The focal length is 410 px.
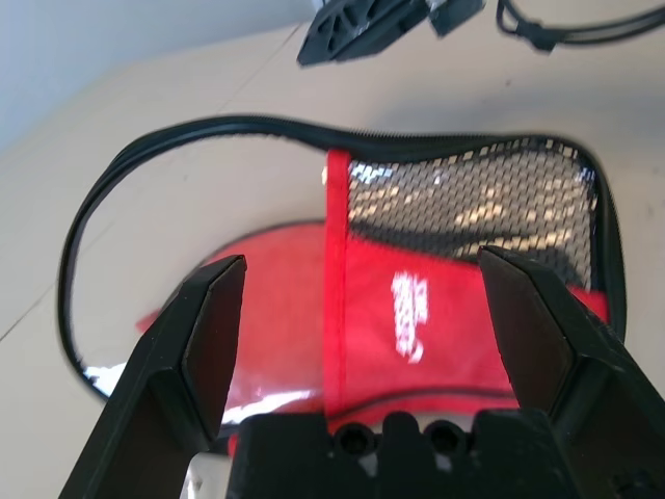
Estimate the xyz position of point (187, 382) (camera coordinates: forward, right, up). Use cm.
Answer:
(7.8, -2.8, -2.5)

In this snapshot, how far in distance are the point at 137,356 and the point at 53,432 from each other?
0.23m

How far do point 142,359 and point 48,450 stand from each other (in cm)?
22.9

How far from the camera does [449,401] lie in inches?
7.43

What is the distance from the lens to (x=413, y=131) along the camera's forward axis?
363 millimetres

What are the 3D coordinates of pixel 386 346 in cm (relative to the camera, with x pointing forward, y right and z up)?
(21.3, 2.8, -4.9)

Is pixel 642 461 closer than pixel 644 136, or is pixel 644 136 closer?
pixel 642 461

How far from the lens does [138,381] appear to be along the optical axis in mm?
73

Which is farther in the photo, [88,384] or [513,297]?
[88,384]

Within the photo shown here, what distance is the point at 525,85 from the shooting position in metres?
0.36

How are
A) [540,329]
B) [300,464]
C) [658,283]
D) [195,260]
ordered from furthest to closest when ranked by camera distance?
1. [195,260]
2. [658,283]
3. [540,329]
4. [300,464]

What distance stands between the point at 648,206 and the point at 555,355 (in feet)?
0.71

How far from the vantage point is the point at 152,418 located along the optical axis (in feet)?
0.24

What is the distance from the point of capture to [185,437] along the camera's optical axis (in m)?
0.08

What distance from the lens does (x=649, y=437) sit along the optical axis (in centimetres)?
6.2

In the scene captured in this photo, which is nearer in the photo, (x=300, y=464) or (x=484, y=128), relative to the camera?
(x=300, y=464)

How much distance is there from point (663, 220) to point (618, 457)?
0.703 feet

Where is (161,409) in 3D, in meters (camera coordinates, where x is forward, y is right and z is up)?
(0.077, -0.032, -0.030)

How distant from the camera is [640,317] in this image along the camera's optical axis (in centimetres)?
19.3

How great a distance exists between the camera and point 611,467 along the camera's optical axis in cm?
6.8

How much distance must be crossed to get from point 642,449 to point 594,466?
1.2 centimetres

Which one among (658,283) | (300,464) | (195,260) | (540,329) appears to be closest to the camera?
(300,464)

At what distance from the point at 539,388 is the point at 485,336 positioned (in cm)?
12.2
